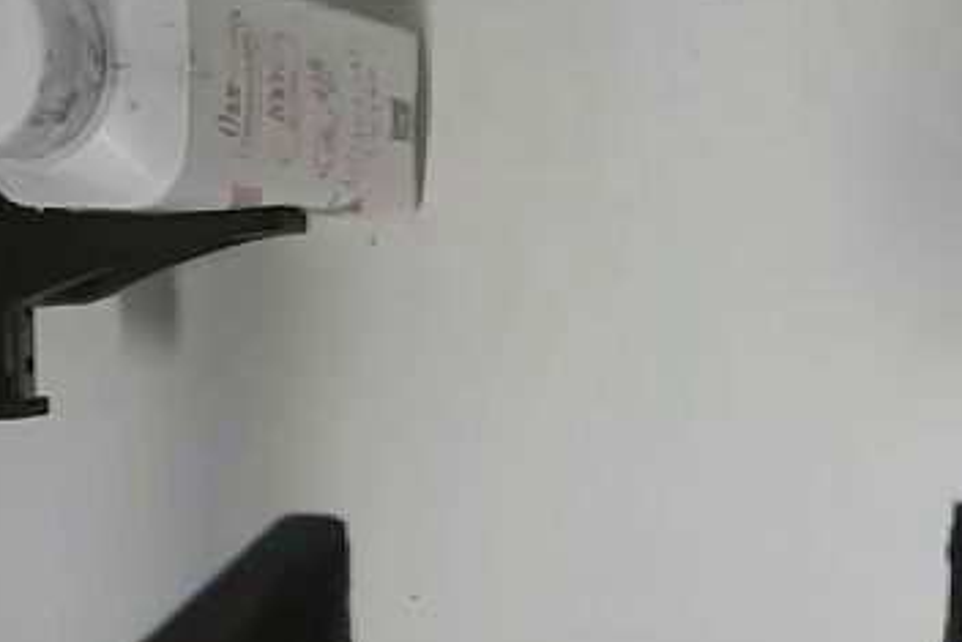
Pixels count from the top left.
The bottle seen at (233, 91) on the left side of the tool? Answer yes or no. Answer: yes
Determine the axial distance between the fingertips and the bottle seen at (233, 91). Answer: roughly 0.191 meters
